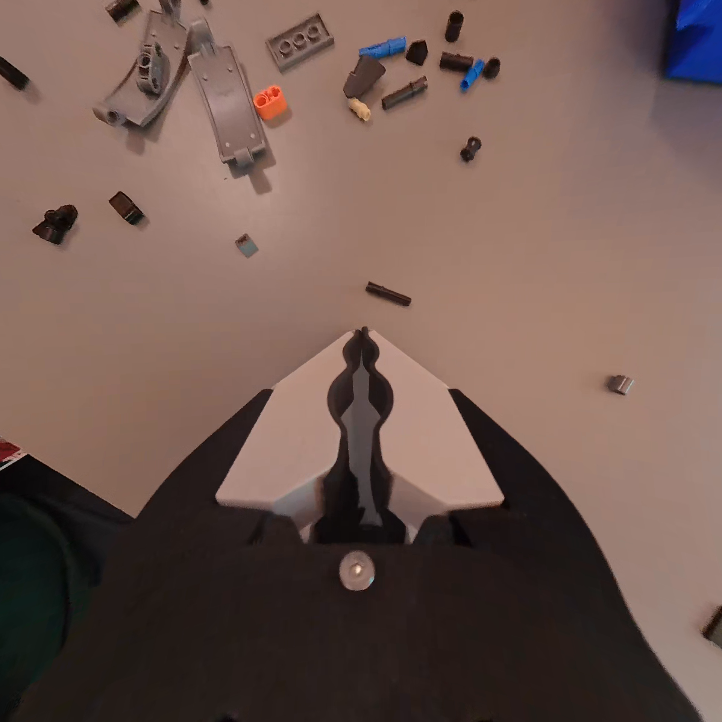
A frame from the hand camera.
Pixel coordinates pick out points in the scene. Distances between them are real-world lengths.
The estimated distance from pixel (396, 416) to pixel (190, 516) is 5.3 cm.
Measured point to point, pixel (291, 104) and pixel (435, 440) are 18.3 cm apart.
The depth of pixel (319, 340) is 16.0 cm.
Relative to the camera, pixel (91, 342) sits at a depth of 16.2 cm.
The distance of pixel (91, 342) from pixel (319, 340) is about 12.2 cm.
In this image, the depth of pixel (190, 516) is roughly 6.1 cm.
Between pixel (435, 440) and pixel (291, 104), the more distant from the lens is pixel (291, 104).
